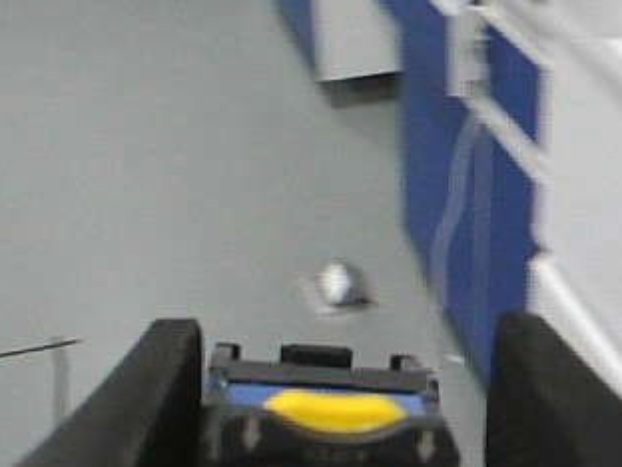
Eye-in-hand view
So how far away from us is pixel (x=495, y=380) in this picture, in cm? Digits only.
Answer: 11.5
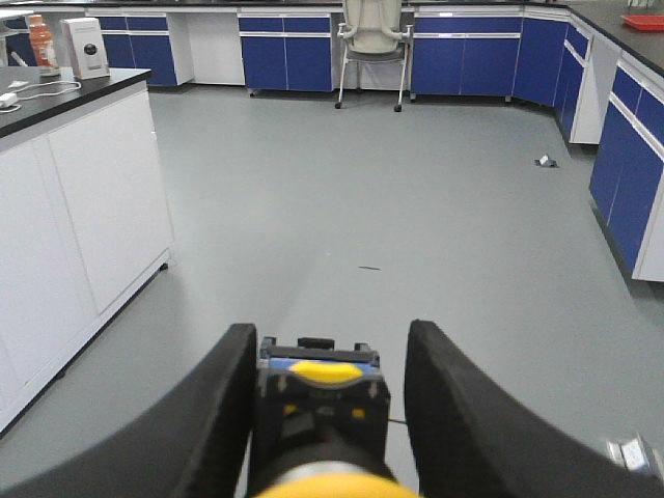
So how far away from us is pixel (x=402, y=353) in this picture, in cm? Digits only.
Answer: 161.6
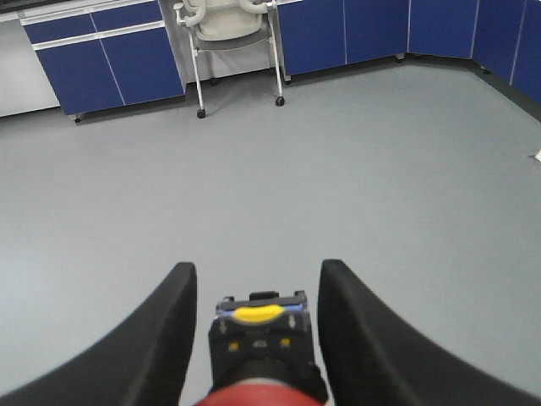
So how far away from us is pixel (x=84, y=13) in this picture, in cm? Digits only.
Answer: 241.4
